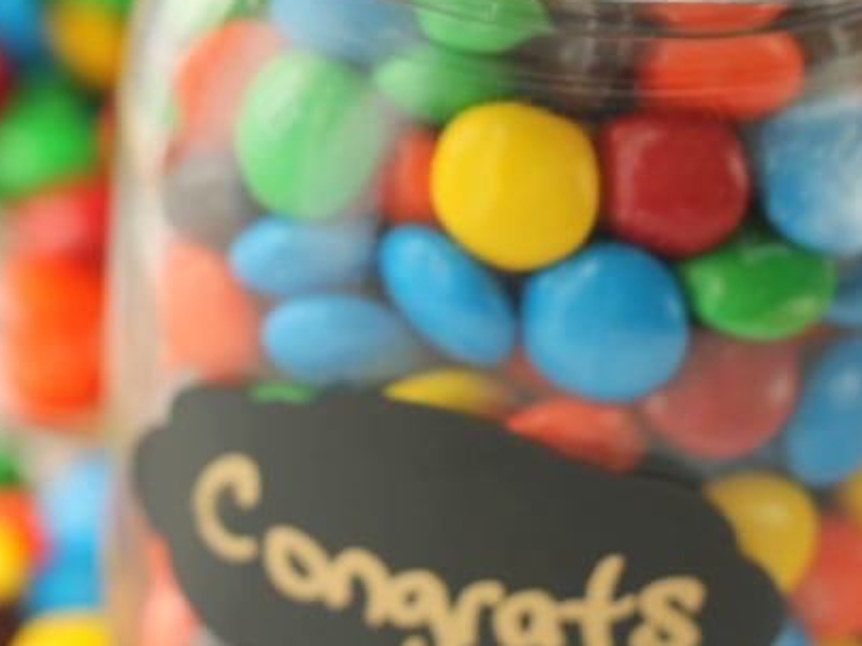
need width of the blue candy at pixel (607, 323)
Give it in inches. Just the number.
0.5
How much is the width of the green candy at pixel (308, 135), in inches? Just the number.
0.5
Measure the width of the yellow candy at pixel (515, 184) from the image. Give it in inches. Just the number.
0.5
